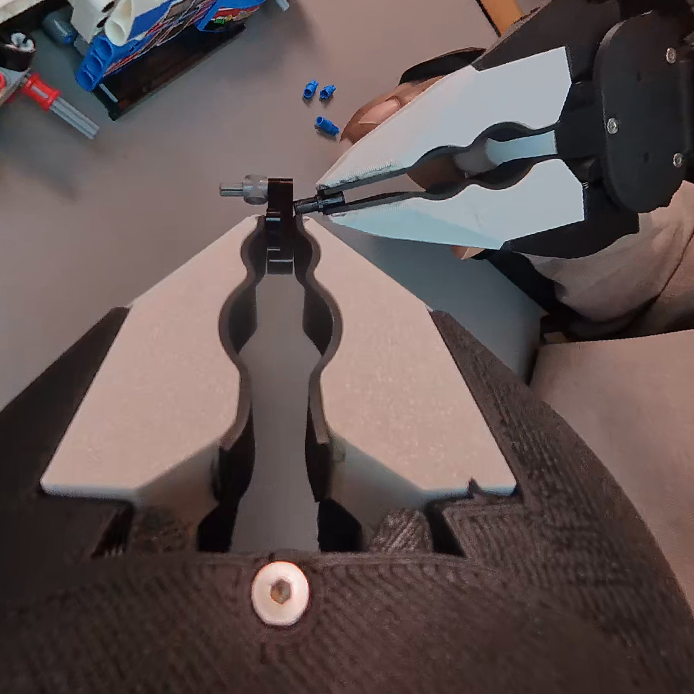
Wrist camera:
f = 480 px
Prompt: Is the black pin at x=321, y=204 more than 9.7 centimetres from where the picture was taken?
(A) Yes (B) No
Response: (A)

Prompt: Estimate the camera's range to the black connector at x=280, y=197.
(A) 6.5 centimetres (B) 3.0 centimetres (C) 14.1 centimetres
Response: (C)

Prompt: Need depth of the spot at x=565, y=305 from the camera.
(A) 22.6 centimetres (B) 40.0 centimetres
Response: (B)

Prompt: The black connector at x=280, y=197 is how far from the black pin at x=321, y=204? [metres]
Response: 0.013 metres

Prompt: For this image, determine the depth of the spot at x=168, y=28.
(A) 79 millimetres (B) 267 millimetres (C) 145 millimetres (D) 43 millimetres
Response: (C)

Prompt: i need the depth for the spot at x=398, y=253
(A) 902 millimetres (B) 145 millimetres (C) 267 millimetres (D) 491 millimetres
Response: (C)

